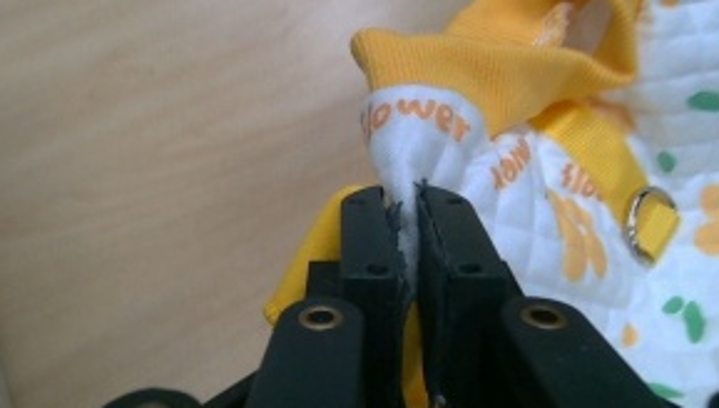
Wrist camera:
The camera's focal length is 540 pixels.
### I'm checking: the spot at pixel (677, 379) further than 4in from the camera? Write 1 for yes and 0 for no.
1

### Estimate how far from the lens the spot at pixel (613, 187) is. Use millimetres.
162mm

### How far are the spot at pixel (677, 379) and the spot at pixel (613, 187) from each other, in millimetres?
55mm

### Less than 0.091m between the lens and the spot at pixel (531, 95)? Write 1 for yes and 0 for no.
0

